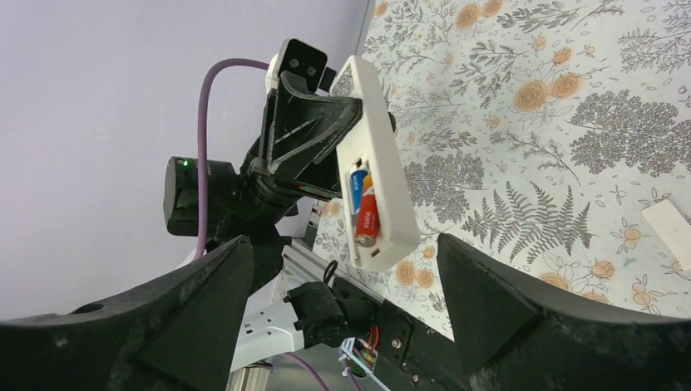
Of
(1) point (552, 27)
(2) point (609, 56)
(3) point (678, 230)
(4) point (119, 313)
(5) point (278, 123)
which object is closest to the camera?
(4) point (119, 313)

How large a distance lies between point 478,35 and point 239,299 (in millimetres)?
534

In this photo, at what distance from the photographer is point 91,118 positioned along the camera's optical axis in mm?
584

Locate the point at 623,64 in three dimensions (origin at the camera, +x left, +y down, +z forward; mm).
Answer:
(-295, -139, 378)

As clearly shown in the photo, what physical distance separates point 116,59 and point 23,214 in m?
0.286

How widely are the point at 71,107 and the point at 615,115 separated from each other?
0.745 metres

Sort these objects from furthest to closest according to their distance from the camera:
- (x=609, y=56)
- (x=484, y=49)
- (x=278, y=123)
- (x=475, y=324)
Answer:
(x=484, y=49) > (x=609, y=56) > (x=278, y=123) > (x=475, y=324)

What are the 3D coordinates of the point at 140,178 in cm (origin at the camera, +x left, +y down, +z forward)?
(36.9, -3.1, 64.3)

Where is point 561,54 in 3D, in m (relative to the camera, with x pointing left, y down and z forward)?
(-0.259, -0.170, 0.428)

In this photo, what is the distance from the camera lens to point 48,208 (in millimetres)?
576

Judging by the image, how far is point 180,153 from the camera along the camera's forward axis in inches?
26.52

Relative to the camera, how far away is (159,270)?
0.697 meters

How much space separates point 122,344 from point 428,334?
50.6cm

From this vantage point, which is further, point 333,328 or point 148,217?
point 148,217

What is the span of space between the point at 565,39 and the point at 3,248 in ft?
2.788

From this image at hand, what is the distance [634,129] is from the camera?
36.1 centimetres

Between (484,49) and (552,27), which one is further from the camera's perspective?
(484,49)

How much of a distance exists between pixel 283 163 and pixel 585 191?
1.095ft

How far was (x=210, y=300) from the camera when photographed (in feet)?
0.337

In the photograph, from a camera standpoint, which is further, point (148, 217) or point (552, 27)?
point (148, 217)

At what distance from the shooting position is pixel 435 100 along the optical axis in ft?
1.866

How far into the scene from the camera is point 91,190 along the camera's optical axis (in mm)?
604

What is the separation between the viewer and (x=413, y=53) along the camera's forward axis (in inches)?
24.53
